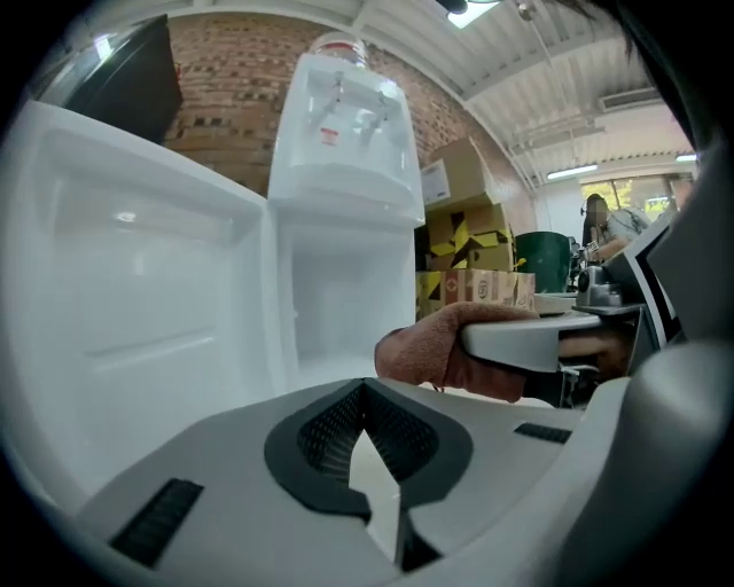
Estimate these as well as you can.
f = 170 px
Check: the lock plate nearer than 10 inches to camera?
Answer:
I'd need a view that shows the lock plate, and this one doesn't.
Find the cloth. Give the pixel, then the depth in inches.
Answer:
(431, 343), 5.2 inches
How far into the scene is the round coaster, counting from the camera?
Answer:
The camera can't see the round coaster from here.
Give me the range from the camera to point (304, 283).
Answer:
16.7 inches
